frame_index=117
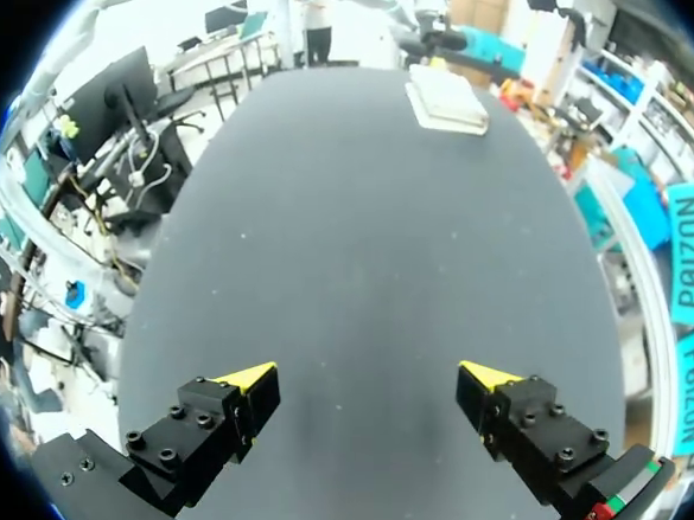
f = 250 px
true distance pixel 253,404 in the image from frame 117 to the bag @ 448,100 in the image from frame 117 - 533 millimeters.
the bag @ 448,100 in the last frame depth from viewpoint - 390 millimeters.
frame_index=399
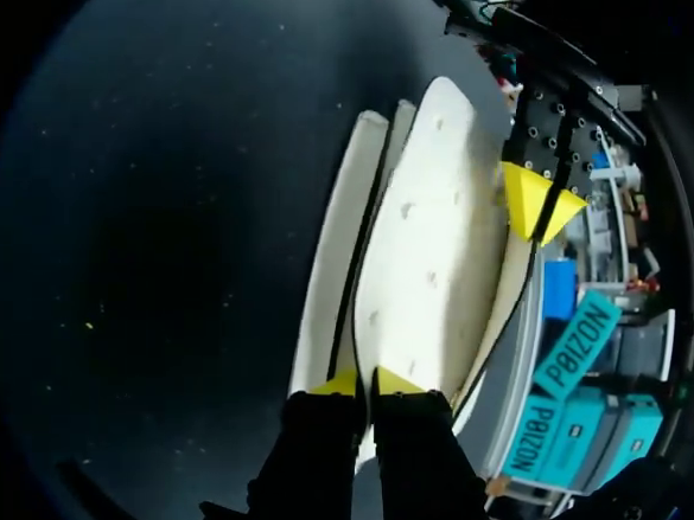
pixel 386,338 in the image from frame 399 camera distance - 110 millimeters.
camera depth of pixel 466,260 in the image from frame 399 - 142 millimeters.
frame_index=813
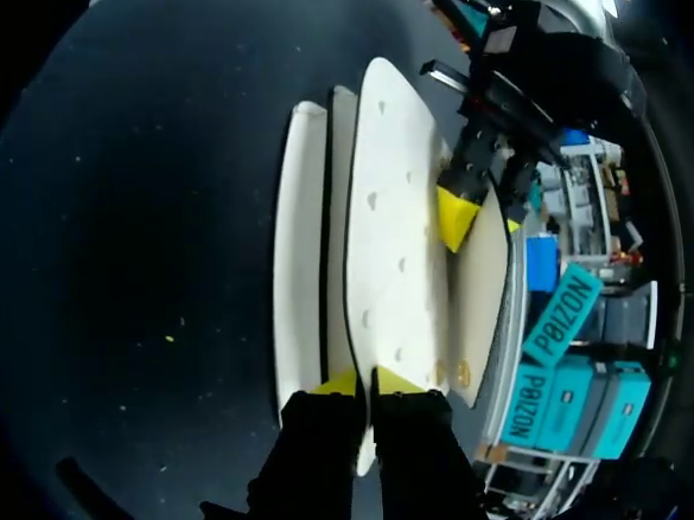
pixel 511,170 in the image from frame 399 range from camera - 105 millimeters.
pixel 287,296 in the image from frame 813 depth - 127 millimeters.
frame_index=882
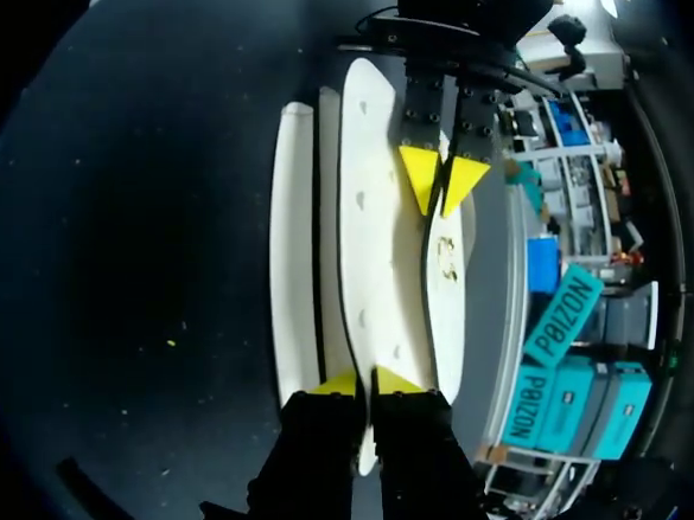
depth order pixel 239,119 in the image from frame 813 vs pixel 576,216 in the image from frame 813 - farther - Pixel 576,216 in the image from frame 813.
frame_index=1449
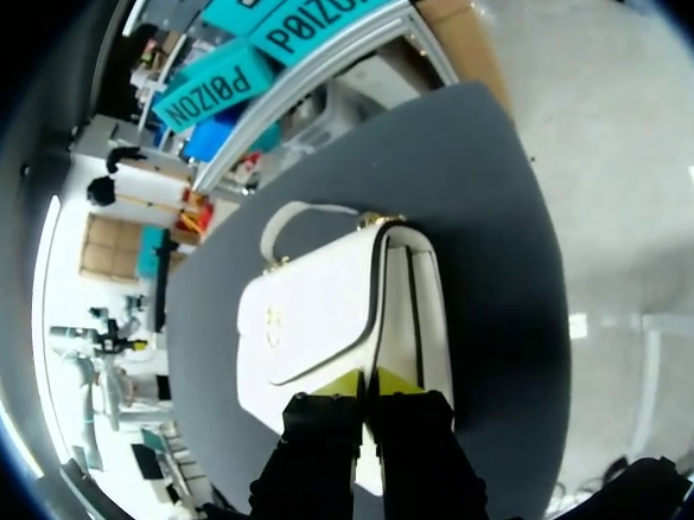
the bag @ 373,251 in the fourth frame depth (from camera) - 111 millimeters.
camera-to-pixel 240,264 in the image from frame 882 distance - 113 millimeters.
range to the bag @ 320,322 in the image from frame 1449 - 148 millimeters.
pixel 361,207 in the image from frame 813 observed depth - 99 millimeters.
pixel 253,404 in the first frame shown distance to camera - 84 millimeters.
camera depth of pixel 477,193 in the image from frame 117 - 319 millimeters.
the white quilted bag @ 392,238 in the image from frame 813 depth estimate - 117 millimeters.
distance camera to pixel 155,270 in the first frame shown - 256 millimeters.
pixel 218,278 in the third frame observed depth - 106 millimeters.
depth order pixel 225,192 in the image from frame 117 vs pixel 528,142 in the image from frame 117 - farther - Pixel 528,142 in the image from frame 117.
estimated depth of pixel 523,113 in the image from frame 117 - 2136 millimeters.
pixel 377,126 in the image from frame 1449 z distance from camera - 237 millimeters.
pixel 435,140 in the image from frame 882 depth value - 120 millimeters.
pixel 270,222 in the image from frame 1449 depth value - 311 millimeters.
